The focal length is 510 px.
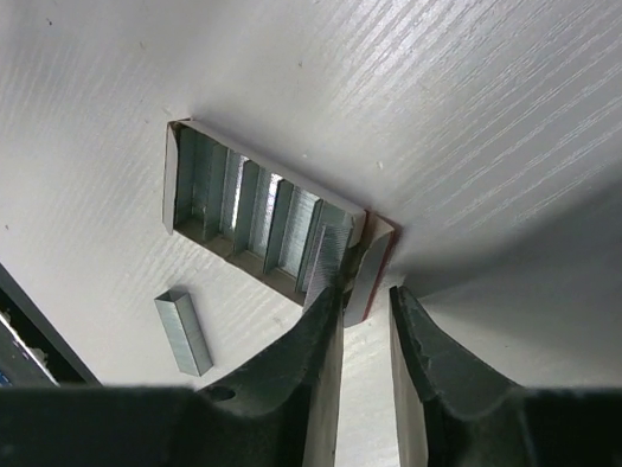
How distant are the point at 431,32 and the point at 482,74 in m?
0.015

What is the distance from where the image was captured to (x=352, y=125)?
13.7 centimetres

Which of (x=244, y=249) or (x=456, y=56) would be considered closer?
(x=456, y=56)

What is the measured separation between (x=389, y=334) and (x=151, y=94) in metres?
0.111

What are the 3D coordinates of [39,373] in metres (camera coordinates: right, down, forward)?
(-0.162, 0.085, 0.326)

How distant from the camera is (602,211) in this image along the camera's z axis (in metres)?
0.110

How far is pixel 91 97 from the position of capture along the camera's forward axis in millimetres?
193

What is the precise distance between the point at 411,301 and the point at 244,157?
69 mm

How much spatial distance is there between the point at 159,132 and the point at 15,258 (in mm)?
151

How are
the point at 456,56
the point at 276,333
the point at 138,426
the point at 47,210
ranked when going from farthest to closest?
1. the point at 47,210
2. the point at 276,333
3. the point at 456,56
4. the point at 138,426

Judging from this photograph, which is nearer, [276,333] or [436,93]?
[436,93]

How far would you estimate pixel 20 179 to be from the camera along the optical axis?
245mm

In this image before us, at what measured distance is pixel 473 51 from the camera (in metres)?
0.112

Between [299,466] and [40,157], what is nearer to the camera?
[299,466]

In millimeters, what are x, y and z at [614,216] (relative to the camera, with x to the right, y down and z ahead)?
(69, -4, 109)

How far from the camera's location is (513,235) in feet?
0.407

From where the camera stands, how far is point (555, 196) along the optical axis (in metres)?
0.114

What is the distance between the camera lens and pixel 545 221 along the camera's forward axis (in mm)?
118

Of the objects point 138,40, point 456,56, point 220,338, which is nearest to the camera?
point 456,56

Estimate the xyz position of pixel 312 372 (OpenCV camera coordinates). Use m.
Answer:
(0.000, 0.023, 0.085)

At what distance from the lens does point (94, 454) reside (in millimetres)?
33

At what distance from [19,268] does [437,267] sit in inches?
9.32

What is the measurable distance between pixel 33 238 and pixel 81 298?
1.43 inches
